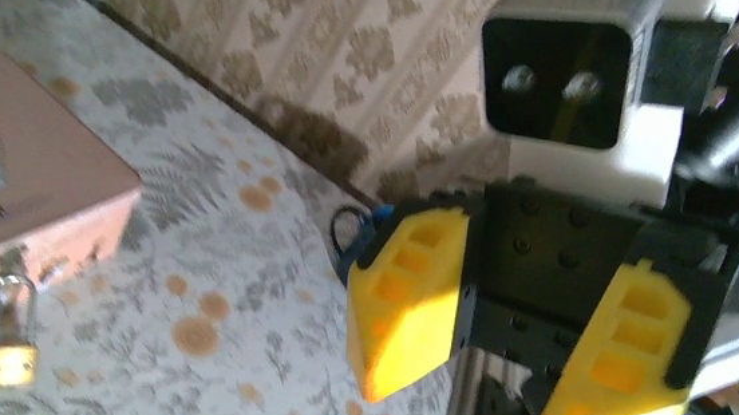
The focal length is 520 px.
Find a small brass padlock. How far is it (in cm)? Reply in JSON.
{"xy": [10, 358], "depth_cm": 34.3}
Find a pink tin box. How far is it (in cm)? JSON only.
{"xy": [12, 177], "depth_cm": 35.6}
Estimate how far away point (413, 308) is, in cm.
14.5
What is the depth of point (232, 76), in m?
0.759
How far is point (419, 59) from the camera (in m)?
0.662
